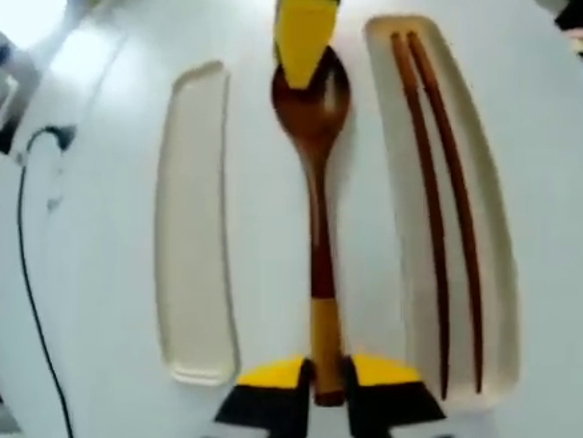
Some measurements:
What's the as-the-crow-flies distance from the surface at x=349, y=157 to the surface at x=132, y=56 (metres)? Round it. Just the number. 0.34
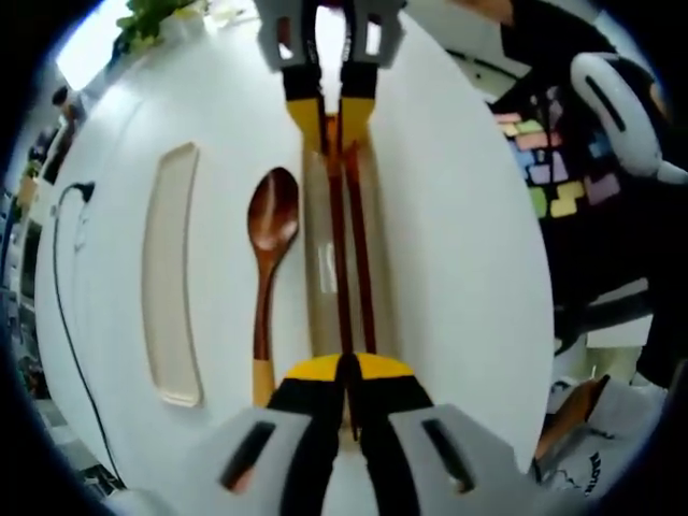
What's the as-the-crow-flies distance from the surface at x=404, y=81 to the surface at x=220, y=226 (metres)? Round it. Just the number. 0.25
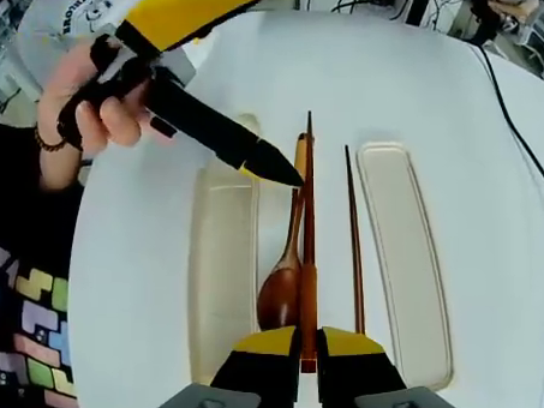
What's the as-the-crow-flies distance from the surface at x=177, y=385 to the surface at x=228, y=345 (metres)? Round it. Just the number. 0.07
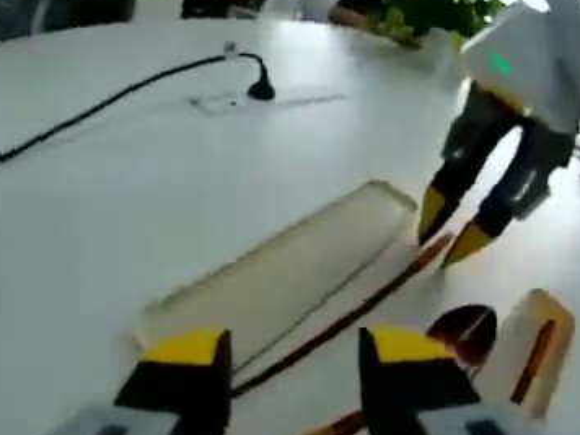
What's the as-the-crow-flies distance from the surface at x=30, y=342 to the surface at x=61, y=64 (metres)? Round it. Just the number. 0.49
